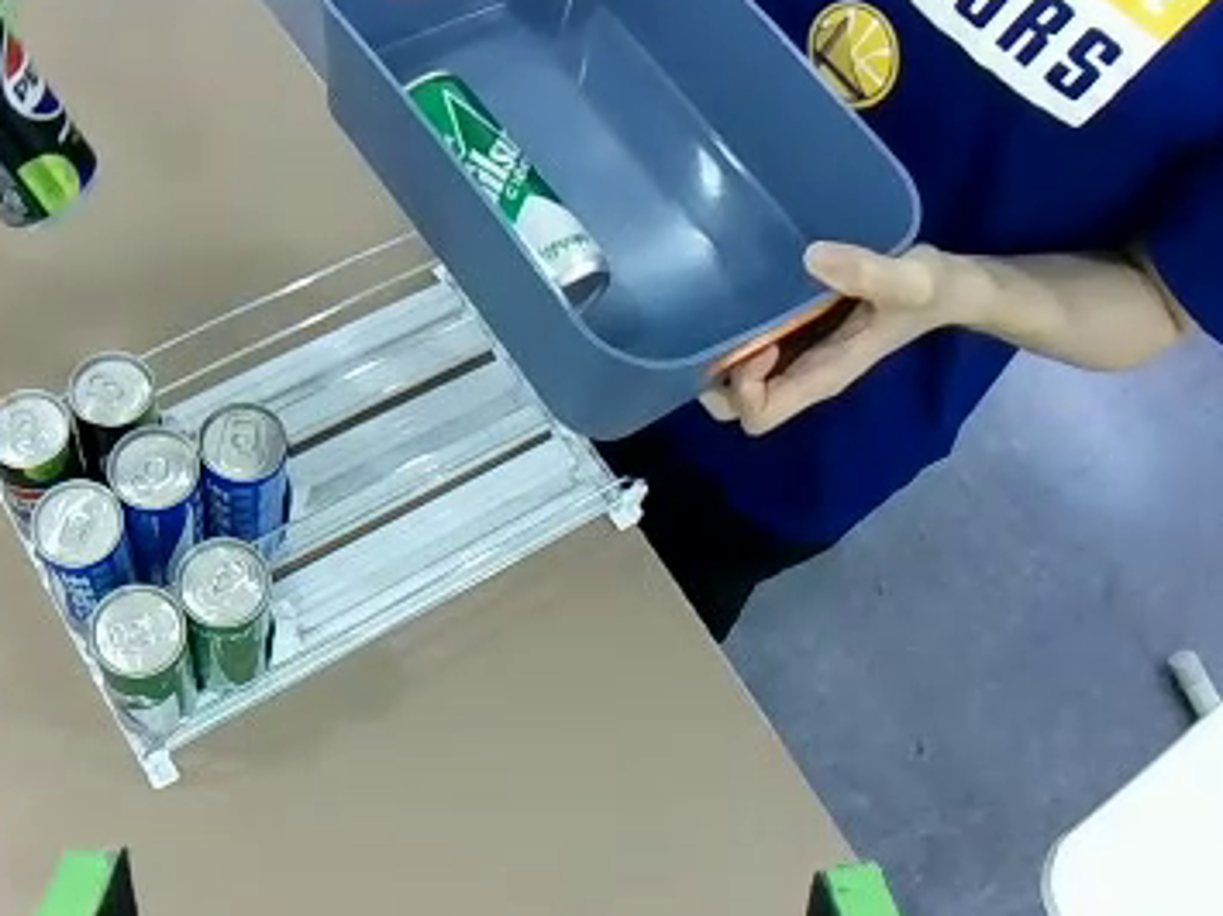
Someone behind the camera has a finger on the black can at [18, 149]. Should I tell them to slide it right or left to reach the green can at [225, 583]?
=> Right
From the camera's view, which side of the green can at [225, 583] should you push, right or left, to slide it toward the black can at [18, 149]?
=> Right
